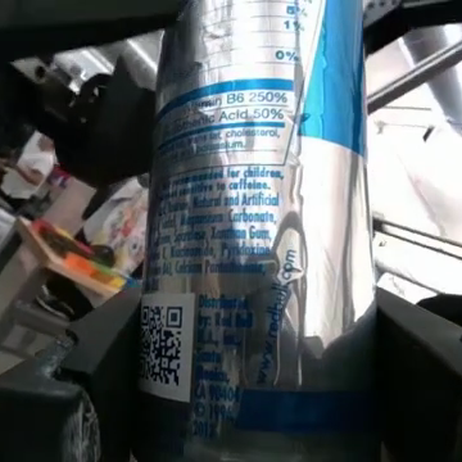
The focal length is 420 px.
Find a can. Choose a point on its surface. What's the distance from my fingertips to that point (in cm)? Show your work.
Where the fingertips would meet: at (240, 307), depth ≈ 11.0 cm
Can: at (257, 359), depth ≈ 7.9 cm
Ahead = object depth - fingertip depth = 7.9 - 11.0 = -3.1 cm
Right of the fingertips ≈ 0.0 cm
Down from the fingertips ≈ 0.5 cm
Total distance = √(ahead² + right² + down²) = √((-3.1)² + 0.0² + 0.5²) = 3.1 cm
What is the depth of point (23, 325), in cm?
216.1
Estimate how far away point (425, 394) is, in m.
0.072
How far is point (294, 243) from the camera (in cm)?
8.3
